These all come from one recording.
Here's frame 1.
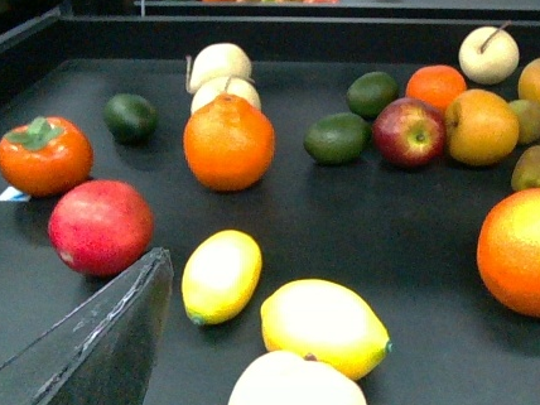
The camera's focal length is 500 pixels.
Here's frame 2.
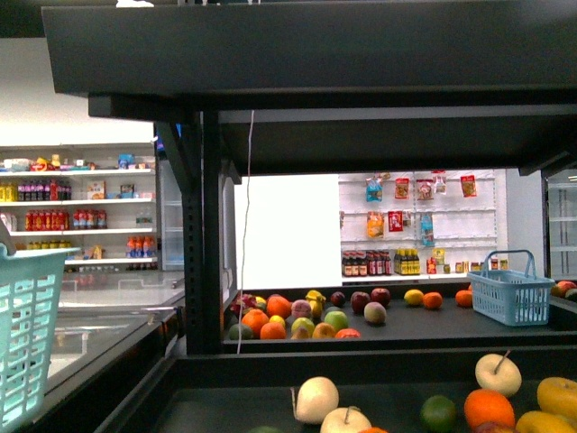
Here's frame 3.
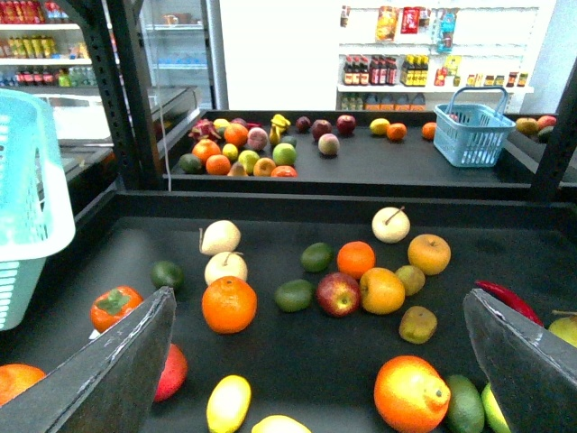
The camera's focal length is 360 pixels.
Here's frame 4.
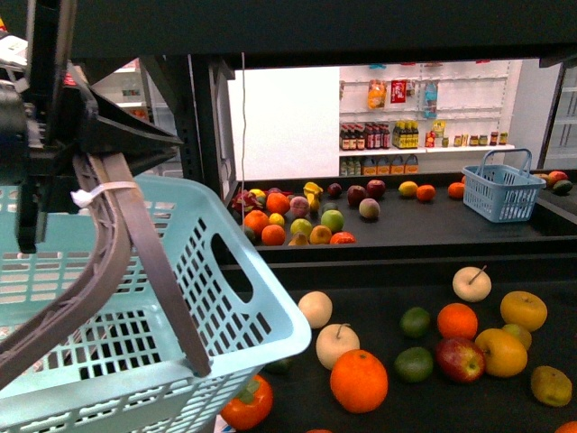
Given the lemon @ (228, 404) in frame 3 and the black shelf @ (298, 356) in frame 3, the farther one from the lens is the black shelf.
